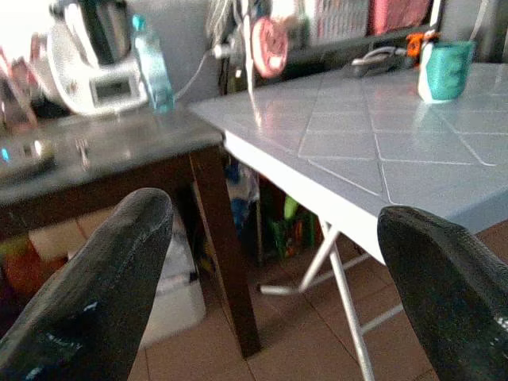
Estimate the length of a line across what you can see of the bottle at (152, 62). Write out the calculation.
Real size ≈ 6.3 cm
Edge pixels: (139, 66), (164, 59)
Size in the image = √((164 - 139)² + (66 - 59)²) = 26 px
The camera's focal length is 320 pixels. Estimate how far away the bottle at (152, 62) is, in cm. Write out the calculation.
Depth = focal length × real size / size in the image = 320 × 6.3 / 26 = 77.5 cm
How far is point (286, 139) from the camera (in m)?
0.524
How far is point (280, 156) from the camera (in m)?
0.461
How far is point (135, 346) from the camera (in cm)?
7.5
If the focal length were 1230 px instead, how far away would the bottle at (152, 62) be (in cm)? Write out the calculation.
Depth = focal length × real size / size in the image = 1230 × 6.3 / 26 = 298.0 cm
